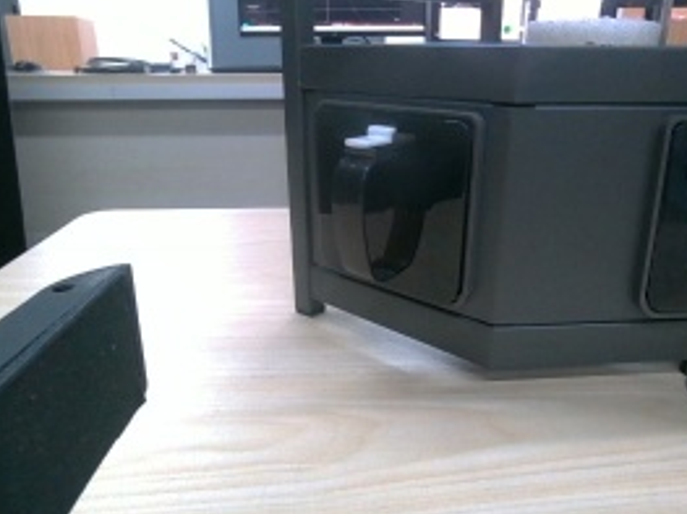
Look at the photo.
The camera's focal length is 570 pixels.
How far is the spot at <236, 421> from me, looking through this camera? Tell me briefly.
Somewhere near 10.4 inches.

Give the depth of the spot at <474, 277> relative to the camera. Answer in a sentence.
It's roughly 10.9 inches from the lens.

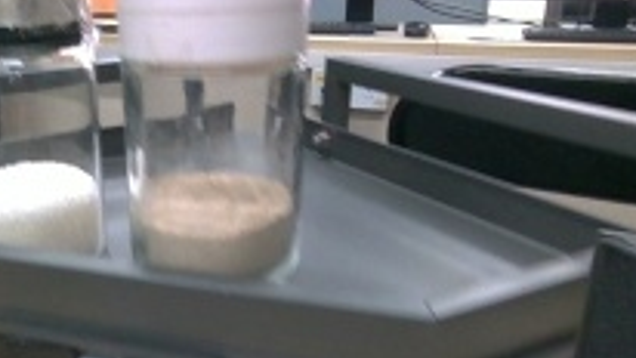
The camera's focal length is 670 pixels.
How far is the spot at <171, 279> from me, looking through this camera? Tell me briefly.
Somewhere near 8.0 inches.

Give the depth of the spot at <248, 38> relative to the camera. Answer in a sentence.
It's roughly 8.0 inches from the lens.

